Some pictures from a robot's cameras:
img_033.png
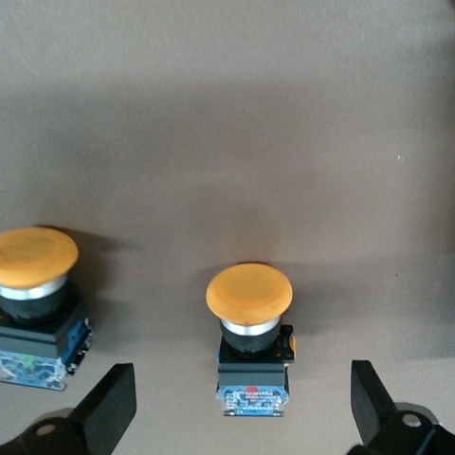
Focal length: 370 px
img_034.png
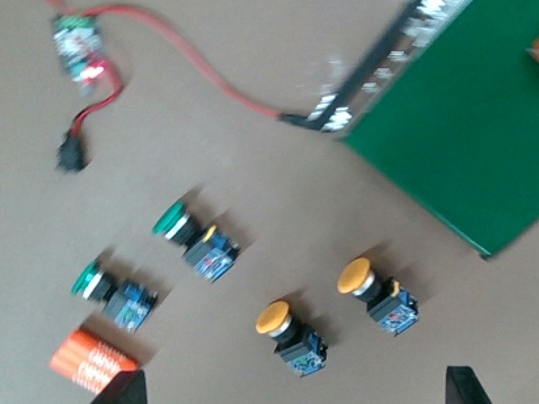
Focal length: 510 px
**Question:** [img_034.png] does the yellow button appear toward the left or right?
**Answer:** Right

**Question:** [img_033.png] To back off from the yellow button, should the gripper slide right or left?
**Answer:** Right

